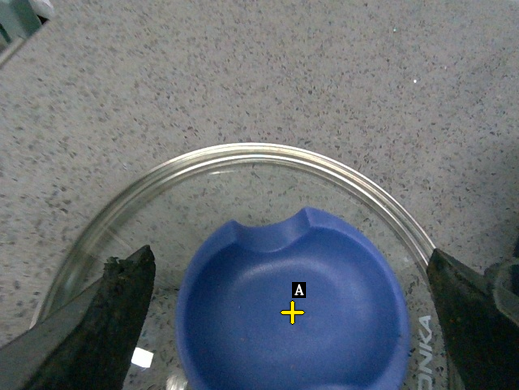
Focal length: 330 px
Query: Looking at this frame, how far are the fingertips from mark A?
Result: Around 1.8 cm to mark A.
